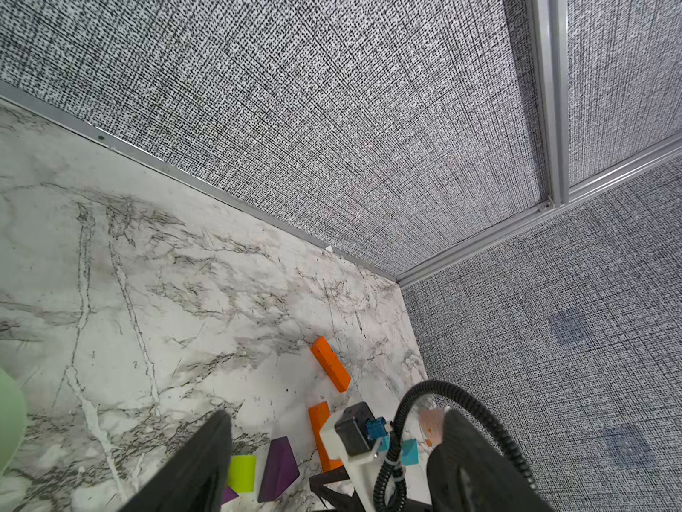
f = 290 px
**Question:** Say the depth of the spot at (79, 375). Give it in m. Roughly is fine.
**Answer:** About 0.22 meters from the camera.

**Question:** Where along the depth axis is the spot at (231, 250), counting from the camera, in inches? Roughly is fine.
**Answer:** Estimated at 16 inches.

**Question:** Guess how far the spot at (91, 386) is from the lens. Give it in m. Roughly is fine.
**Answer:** That's 0.23 meters.

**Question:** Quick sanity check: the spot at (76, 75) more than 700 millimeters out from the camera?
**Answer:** no

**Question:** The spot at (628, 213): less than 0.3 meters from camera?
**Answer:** no

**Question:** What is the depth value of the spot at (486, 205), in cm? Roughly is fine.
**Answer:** About 71 centimeters.

